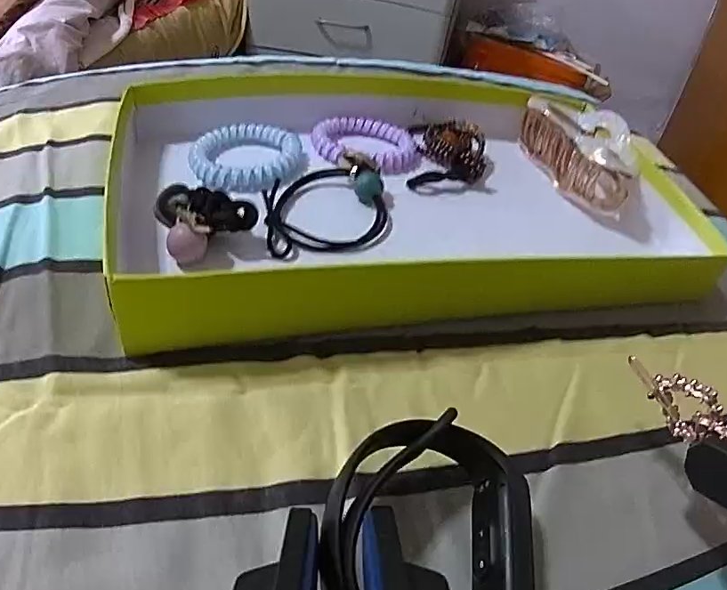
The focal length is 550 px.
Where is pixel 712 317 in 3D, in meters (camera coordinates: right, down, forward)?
(0.182, 0.004, 0.244)

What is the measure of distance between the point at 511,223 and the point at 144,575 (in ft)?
0.70

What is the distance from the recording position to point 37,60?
0.51 meters

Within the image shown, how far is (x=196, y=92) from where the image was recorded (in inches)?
10.08

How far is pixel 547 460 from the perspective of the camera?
0.544ft

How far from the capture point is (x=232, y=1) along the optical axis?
0.94 m

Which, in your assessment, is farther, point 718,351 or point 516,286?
point 718,351

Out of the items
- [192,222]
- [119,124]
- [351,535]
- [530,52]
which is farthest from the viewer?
[530,52]

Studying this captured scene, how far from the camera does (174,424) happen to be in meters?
0.15

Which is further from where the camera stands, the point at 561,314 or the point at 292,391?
the point at 561,314

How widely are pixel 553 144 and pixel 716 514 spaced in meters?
0.21

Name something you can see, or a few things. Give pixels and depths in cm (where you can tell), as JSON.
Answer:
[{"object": "blue coil tie", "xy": [246, 154]}, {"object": "lime-green tray", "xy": [417, 303], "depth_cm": 18.7}, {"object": "purple coil tie", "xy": [364, 138]}, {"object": "black wristband", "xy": [492, 535], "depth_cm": 13.2}]

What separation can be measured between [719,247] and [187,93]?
28.0cm

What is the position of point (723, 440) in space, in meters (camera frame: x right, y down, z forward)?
(0.113, 0.040, 0.139)

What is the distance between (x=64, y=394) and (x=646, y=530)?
0.638ft

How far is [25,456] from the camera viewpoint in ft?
0.44

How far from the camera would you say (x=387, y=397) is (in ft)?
0.57

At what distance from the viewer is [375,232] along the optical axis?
0.737 feet
